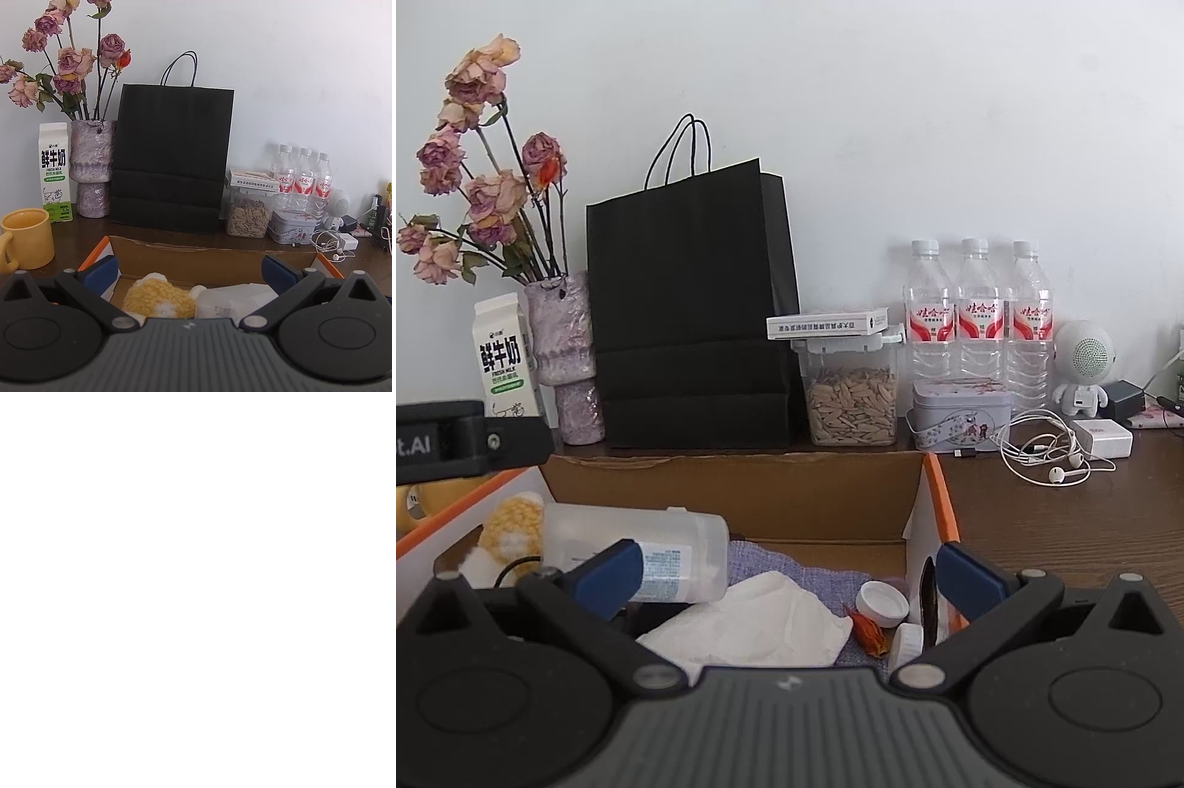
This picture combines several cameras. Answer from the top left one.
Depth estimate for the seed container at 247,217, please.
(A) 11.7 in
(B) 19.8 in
(B)
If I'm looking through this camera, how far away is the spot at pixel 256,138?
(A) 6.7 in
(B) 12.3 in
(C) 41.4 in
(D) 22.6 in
(D)
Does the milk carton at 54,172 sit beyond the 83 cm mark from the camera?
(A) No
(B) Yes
(A)
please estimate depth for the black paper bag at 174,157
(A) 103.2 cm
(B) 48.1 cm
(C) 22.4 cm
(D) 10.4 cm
(B)
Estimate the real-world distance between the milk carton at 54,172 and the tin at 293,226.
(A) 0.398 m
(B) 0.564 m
(B)
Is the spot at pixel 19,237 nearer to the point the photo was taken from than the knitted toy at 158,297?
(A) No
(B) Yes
(A)
